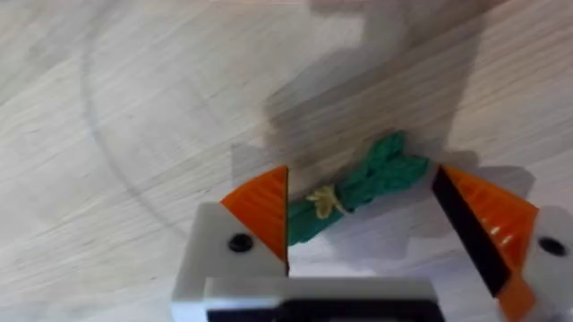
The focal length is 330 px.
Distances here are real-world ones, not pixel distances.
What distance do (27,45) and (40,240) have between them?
0.161 meters

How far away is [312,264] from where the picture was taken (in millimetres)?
243

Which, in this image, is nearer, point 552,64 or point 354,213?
point 552,64

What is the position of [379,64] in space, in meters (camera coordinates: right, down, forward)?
(0.052, -0.054, 0.177)

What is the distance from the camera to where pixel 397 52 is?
0.174 meters

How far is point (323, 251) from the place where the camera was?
236 millimetres

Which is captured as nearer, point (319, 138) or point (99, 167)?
point (319, 138)

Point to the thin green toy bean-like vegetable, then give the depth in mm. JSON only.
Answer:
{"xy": [359, 187], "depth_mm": 194}

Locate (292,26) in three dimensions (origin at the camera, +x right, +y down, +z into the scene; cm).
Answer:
(0.5, -7.4, 17.6)

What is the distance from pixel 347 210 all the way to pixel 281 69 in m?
0.093

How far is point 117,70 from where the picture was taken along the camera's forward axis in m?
0.201

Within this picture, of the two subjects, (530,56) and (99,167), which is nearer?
(530,56)

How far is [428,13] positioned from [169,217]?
0.212m

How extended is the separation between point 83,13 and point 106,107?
56 millimetres

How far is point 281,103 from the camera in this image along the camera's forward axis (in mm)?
194

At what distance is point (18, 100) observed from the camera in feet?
0.725

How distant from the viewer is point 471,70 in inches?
6.77

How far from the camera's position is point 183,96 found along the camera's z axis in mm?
202
